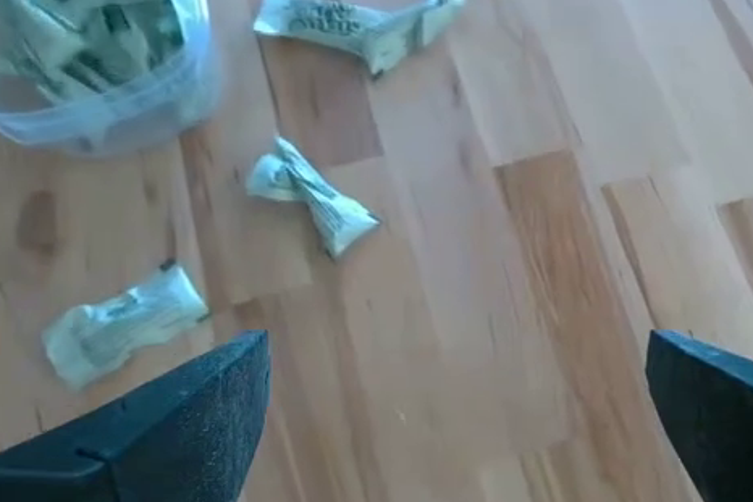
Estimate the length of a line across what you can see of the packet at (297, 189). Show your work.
Physical span ≈ 5.4 cm
Opposite edges: (260, 160), (359, 238)
Span in the image = √((359 − 260)² + (238 − 160)²) = 126 px
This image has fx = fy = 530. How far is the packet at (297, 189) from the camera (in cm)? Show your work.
Distance from the camera = focal length × physical span / span in the image = 530 × 5.4 / 126 = 22.7 cm
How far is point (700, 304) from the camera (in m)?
0.22
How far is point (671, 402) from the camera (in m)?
0.10
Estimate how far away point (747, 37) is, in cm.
25.7
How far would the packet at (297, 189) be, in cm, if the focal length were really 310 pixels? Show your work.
Distance from the camera = focal length × physical span / span in the image = 310 × 5.4 / 126 = 13.3 cm
